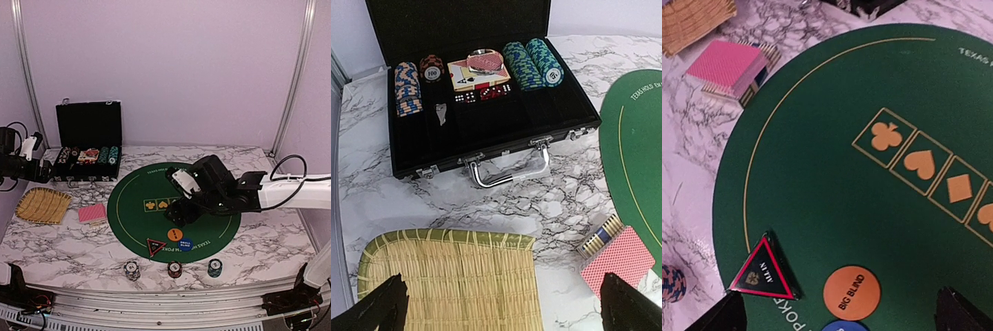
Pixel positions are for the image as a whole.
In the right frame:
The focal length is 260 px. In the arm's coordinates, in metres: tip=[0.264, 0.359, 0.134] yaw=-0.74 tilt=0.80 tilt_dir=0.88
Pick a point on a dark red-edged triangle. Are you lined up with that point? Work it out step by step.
Dark red-edged triangle: at (761, 271)
Where the gripper would land if lowered straight down: (848, 284)
Error right in the image ≈ -0.075 m
Error up in the image ≈ 0.010 m
Image right, in the arm's axes = (cos(yaw), sin(yaw)) = (cos(-0.74), sin(-0.74)) = (0.738, -0.674)
Image up, in the arm's axes = (-sin(yaw), cos(yaw)) = (0.674, 0.738)
Move = error right × image right + error up × image up = -0.075 × (0.738, -0.674) + 0.010 × (0.674, 0.738) = (-0.049, 0.058) m
Target = tip + move = (0.264, 0.359) + (-0.049, 0.058) = (0.215, 0.417) m
Distance to move = √((-0.049)² + 0.058²) = 0.076 m
Lined up (within 0.02 m)? 0.076 ≥ 0.02, so no
